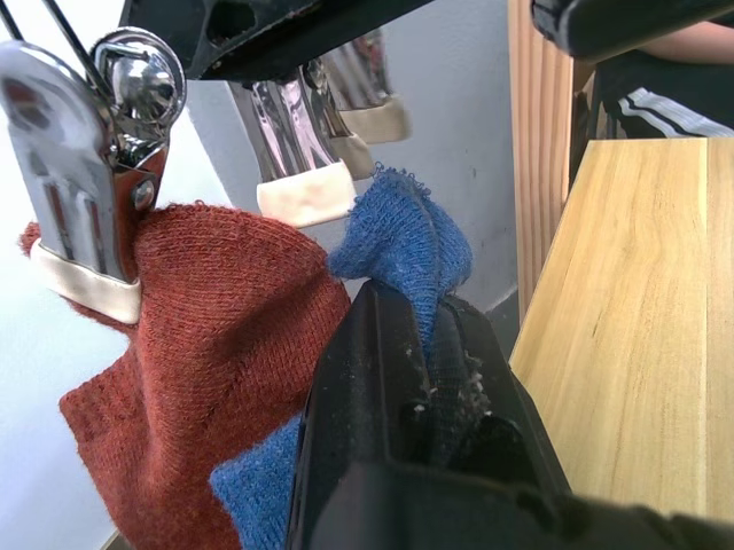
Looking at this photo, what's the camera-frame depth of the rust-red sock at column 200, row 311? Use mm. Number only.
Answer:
89
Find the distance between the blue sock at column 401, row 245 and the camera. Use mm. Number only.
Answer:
86
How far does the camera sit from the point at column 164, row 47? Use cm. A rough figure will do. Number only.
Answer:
7
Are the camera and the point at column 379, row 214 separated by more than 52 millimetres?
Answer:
Yes.
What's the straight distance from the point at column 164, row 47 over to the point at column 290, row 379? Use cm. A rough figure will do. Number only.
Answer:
6
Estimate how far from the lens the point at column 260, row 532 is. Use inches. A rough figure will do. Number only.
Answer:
3
